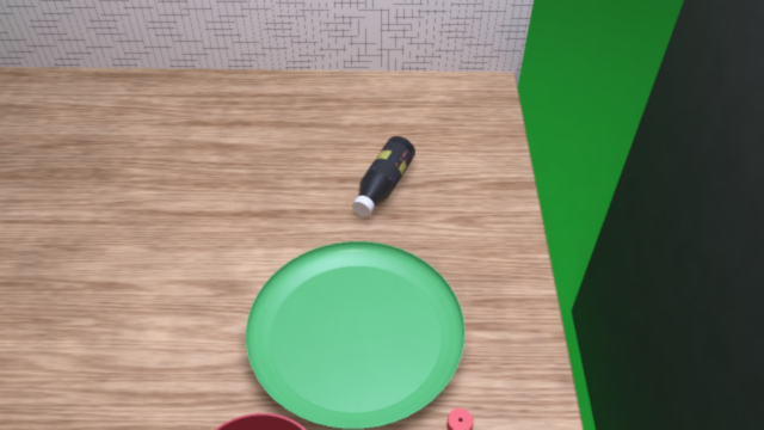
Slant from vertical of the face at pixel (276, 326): 88 degrees
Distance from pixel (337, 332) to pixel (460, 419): 193 mm
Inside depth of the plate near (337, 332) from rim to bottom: 19 mm
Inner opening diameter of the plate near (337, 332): 275 mm
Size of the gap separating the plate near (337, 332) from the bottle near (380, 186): 56 mm
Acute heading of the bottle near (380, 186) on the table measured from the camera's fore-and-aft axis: 25 degrees
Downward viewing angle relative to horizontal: 48 degrees
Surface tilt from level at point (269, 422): 85 degrees
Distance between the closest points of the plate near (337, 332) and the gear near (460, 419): 23 mm
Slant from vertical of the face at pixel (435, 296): 72 degrees
